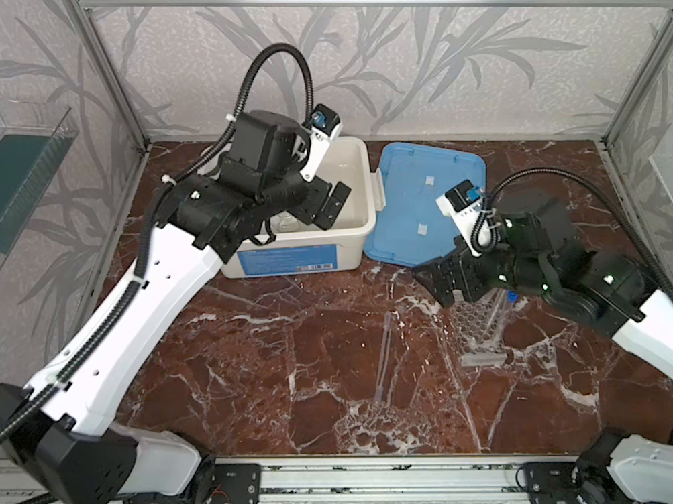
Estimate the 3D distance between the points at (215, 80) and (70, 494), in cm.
89.8
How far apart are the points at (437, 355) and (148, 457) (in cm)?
51.4
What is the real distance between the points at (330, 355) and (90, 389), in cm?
53.9
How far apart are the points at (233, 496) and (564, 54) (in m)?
1.062
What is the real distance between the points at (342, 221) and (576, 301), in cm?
63.5
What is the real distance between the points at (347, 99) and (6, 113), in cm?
67.8
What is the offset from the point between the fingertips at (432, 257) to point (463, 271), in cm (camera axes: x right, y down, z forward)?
2.3, 0.3, -10.6
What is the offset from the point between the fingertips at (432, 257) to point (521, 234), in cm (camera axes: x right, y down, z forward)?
6.9, -5.3, -18.3
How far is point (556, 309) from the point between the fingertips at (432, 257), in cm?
21.8
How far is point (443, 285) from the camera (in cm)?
62.5
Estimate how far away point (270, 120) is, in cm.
52.6
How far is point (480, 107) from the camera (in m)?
1.225
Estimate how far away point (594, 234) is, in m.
1.064
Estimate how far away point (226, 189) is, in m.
0.497
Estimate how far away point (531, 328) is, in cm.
93.0
